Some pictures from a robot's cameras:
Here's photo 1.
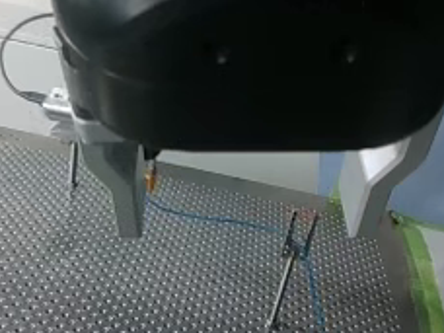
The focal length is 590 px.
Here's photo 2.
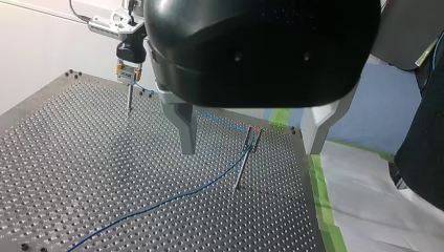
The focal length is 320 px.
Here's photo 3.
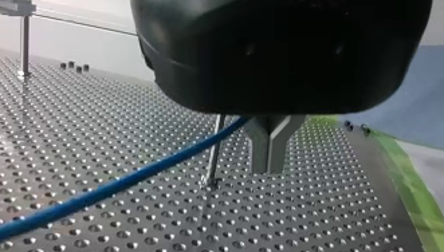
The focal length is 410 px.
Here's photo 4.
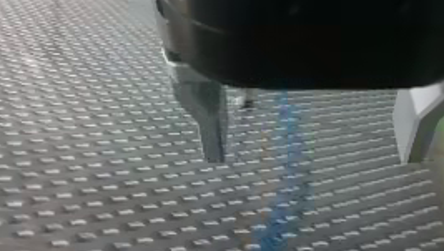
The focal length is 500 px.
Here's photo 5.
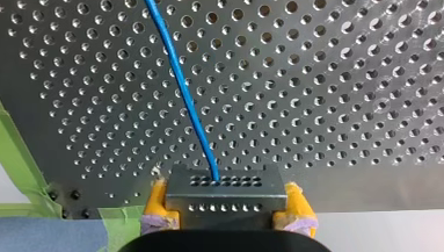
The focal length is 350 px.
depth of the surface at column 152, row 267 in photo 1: 80.0 centimetres.
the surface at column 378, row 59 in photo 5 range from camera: 27.4 centimetres.
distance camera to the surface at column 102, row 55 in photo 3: 124.7 centimetres.
